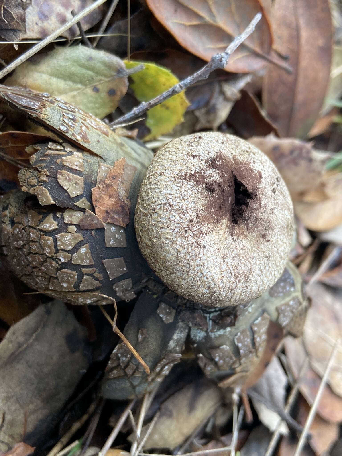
<question>Which one is more distant from the lens: the twig at (193, 78) or the brown dried leaf at (183, 414)?
[a] the brown dried leaf [b] the twig</question>
<answer>[a]</answer>
<question>Longest side of the twig at (193, 78) — how long?
[a] 1.0in [b] 1.8in</question>
<answer>[b]</answer>
